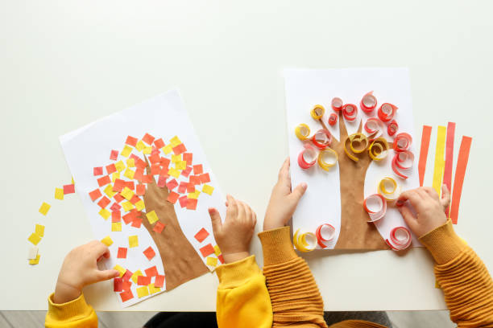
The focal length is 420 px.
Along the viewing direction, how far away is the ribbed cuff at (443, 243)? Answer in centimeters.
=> 63.9 cm
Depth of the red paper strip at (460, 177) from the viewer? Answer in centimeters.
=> 67.9 cm
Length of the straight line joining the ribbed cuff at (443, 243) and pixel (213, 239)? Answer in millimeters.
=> 354 mm
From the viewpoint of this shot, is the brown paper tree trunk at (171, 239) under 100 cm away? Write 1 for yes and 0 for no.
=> 1
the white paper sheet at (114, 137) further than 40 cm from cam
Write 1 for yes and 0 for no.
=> 1
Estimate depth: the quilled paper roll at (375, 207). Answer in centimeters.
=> 66.3 cm
